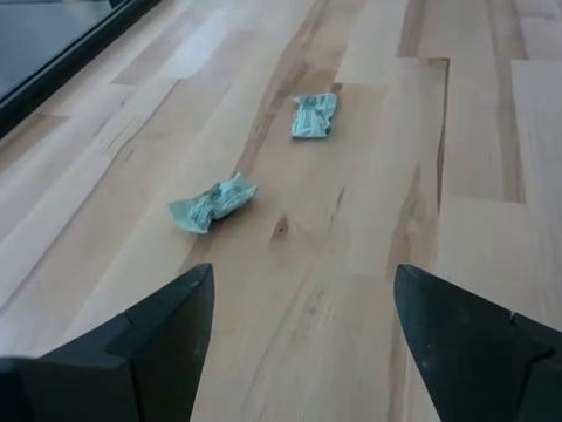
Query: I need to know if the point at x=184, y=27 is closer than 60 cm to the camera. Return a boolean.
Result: true
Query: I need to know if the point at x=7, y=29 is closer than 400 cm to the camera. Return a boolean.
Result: true
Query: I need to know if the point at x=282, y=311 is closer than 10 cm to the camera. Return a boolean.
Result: false
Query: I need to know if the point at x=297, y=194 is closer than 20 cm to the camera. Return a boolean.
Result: false
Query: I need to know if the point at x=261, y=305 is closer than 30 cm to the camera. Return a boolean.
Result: true
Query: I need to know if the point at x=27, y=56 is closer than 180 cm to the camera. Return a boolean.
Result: false
